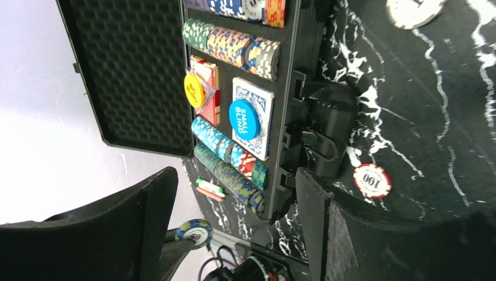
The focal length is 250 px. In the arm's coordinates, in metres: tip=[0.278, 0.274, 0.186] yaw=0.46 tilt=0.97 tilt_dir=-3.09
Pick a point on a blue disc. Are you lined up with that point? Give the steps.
Blue disc: at (243, 116)
Going straight down, the gripper lands at: (382, 105)
Offset right in the picture ≈ -0.116 m
Offset up in the picture ≈ -0.033 m
Picture right, in the arm's axes = (cos(yaw), sin(yaw)) = (cos(0.46), sin(0.46)) = (0.896, 0.444)
Picture up, in the arm's axes = (-sin(yaw), cos(yaw)) = (-0.444, 0.896)
Move = offset right × picture right + offset up × picture up = -0.116 × (0.896, 0.444) + (-0.033) × (-0.444, 0.896) = (-0.089, -0.081) m
Goal = tip + move = (0.278, 0.274) + (-0.089, -0.081) = (0.189, 0.193) m
Length of the move = √((-0.089)² + (-0.081)²) = 0.120 m
Lined up (within 0.02 m)? 0.120 ≥ 0.02, so no
